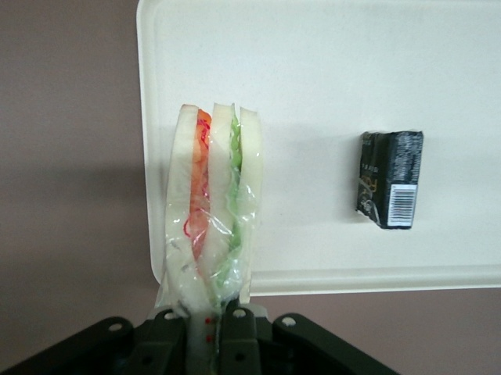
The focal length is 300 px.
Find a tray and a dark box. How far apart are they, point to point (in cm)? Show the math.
Tray: at (333, 70), depth: about 25.3 cm
Dark box: at (390, 160), depth: about 21.7 cm
Difference across the image: about 8.5 cm
Depth difference = 25.3 - 21.7 = 3.6 cm
Distance = sqrt(difference across the image^2 + depth difference^2) = sqrt(8.5^2 + 3.6^2) = 9.2 cm
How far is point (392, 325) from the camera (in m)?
0.303
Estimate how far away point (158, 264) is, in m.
0.277
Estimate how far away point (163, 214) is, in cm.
26.8
